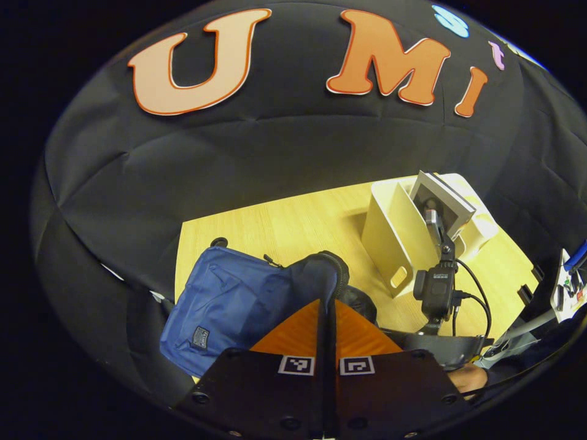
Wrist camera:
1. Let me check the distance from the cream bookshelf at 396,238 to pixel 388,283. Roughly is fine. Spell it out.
Fifteen centimetres.
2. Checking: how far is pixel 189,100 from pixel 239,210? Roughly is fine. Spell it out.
Forty-three centimetres.
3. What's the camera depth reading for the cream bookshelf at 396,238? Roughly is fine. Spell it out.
Thirty-four centimetres.
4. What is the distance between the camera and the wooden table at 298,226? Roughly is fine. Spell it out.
Fifty-seven centimetres.
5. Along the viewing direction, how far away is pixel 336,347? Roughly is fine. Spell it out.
Eight centimetres.
